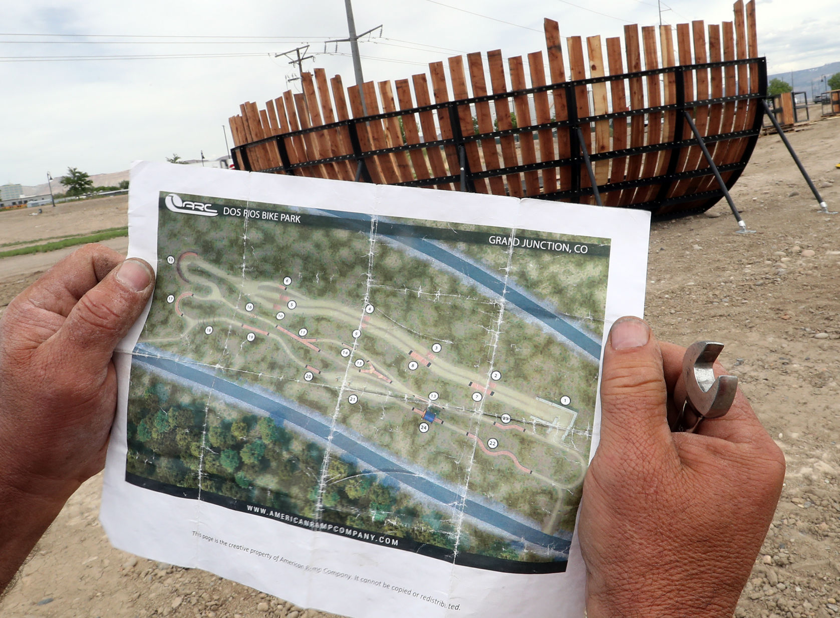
| longest extent of the map photograph @ column 371, row 376 | 0.252 meters |
| farther item, the metal wrench @ column 703, row 388 vs the map photograph @ column 371, row 376 | the map photograph |
